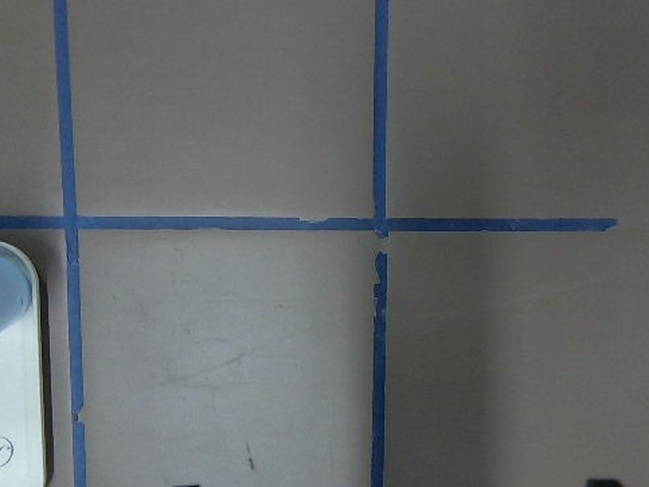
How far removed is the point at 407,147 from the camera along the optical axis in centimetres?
48.5

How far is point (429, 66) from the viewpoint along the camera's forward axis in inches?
18.92

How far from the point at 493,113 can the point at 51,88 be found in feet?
1.111

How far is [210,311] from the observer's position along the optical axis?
1.630 feet

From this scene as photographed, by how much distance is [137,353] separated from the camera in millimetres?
500

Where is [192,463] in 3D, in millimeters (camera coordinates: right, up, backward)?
(-108, -180, -506)

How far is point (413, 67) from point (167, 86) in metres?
0.188

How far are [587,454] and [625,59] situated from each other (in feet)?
1.033

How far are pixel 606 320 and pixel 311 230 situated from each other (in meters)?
0.248

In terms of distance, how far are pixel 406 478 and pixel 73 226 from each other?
0.335 m

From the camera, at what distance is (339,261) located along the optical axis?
0.492m

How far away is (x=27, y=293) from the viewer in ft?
1.590

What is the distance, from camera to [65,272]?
0.496m

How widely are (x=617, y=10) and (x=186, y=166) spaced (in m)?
0.351

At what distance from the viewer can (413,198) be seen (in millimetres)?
488

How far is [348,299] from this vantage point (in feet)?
1.621

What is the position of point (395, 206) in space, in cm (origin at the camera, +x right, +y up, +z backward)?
(5.6, 2.9, -48.8)

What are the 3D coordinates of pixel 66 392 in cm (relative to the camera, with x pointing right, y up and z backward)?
(-20.8, -12.0, -50.3)
